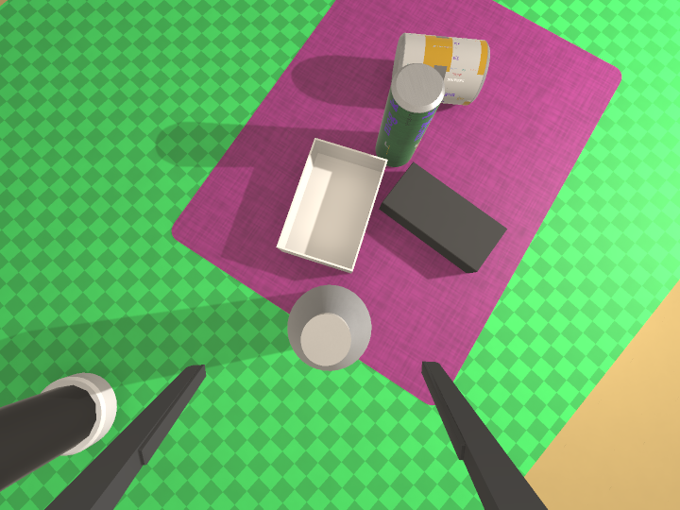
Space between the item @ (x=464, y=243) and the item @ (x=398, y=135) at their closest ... 1 cm
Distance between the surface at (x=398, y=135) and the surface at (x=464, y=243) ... 15 cm
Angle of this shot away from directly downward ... 7 deg
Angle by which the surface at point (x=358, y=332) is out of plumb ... 26 deg
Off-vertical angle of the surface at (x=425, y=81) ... 90 deg
